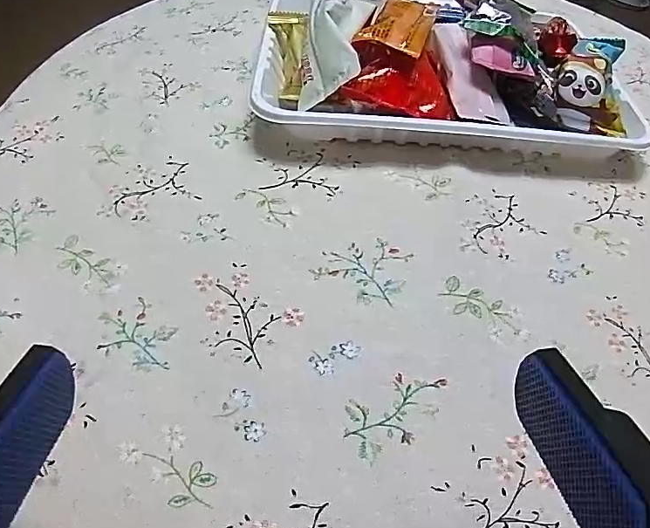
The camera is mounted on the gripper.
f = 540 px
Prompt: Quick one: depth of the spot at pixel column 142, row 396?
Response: About 8.2 inches.

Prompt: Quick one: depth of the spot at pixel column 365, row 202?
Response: About 11.4 inches.

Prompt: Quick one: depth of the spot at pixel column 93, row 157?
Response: About 11.9 inches.

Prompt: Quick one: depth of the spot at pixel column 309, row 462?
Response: About 7.7 inches.

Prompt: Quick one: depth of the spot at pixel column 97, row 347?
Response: About 8.7 inches.

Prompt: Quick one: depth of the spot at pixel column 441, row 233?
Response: About 10.9 inches.

